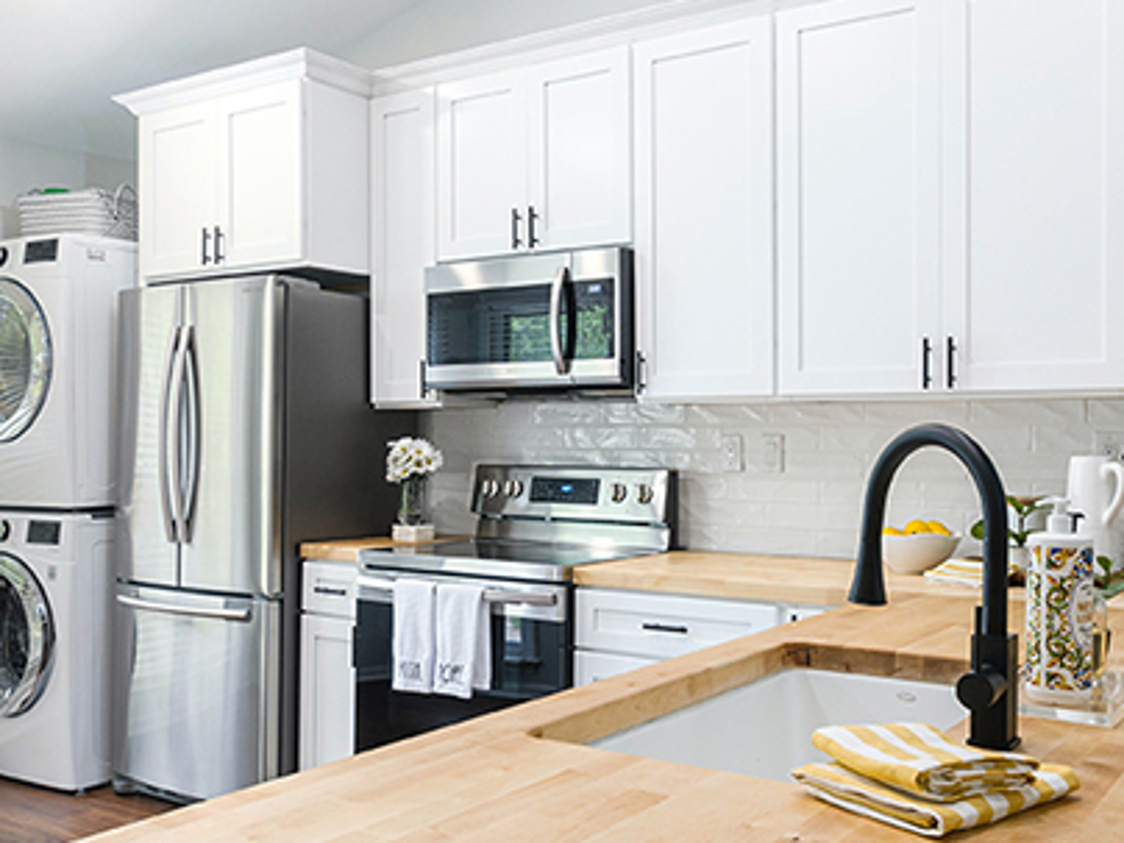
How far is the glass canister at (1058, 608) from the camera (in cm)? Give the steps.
Edge pixels: (1072, 512), (1061, 706)
True size ≈ 23.0 cm
Apparent size = √((1072 - 1061)² + (706 - 512)²) = 194 px
Focal length ≈ 1200 px
Distance = focal length · true size / apparent size = 1200 · 23.0 / 194 = 142.3 cm
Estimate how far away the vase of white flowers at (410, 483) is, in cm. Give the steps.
Edge pixels: (413, 435), (413, 543)
True size ≈ 34.4 cm
Apparent size = 543 - 435 = 108 px
Distance = focal length · true size / apparent size = 1200 · 34.4 / 108 = 382.2 cm
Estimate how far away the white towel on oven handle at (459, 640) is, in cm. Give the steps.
Edge pixels: (462, 582), (462, 698)
True size ≈ 31.7 cm
Apparent size = 698 - 582 = 116 px
Distance = focal length · true size / apparent size = 1200 · 31.7 / 116 = 327.9 cm
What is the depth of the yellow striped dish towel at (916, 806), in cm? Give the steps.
Edge pixels: (793, 777), (1078, 779)
True size ≈ 24.5 cm
Apparent size = √((1078 - 793)² + (779 - 777)²) = 285 px
Distance = focal length · true size / apparent size = 1200 · 24.5 / 285 = 103.2 cm
